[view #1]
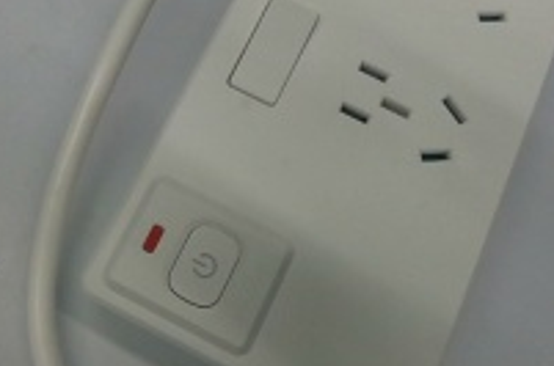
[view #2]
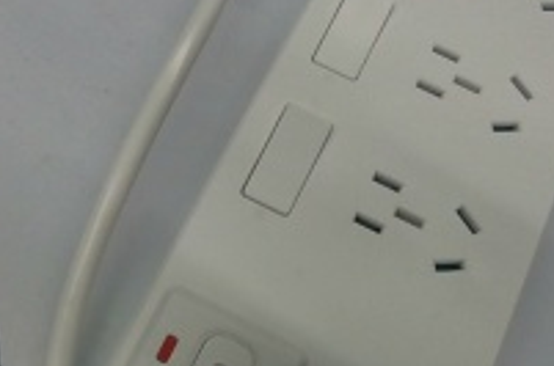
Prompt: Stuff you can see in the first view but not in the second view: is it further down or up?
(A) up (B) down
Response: B

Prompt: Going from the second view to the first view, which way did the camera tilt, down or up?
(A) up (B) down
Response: B

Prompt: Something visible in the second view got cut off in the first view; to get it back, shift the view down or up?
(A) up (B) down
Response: A

